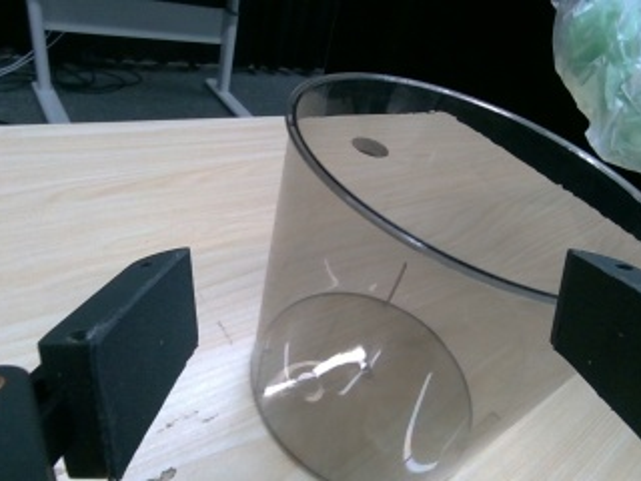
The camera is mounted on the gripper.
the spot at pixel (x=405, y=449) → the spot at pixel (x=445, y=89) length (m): 0.180
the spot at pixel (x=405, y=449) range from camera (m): 0.181
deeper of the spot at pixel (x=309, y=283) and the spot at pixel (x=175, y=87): spot at pixel (x=175, y=87)
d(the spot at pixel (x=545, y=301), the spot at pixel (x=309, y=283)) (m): 0.076
